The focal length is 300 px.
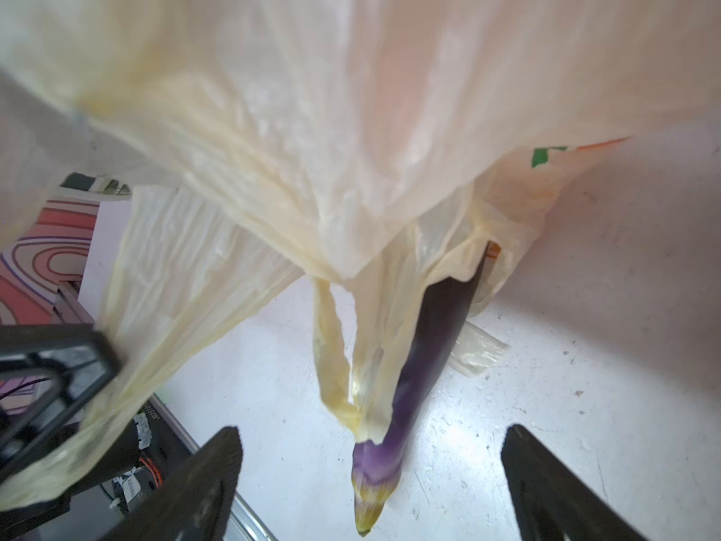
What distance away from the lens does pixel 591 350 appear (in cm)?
15.8

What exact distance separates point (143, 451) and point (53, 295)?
0.335 metres

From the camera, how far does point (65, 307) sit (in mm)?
491

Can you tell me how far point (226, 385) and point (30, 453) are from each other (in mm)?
215

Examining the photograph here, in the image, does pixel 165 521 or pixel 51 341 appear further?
pixel 51 341

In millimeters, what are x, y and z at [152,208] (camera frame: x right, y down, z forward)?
(-74, -21, 111)

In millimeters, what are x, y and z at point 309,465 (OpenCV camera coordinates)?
(-40, 147, 246)

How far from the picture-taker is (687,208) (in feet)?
0.465

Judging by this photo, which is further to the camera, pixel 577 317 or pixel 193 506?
pixel 577 317

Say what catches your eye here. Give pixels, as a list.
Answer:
- purple toy eggplant (406, 398)

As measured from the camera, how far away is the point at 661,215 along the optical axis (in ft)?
0.480

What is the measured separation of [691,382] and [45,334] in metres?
0.257

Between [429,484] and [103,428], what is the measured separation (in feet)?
0.595

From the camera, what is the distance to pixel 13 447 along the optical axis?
93 mm

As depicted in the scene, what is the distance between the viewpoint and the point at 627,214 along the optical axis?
153 mm

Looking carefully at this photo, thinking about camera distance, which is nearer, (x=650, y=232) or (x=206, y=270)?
(x=206, y=270)

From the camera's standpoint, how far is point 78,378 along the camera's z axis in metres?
0.096

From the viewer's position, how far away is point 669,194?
14.5 centimetres
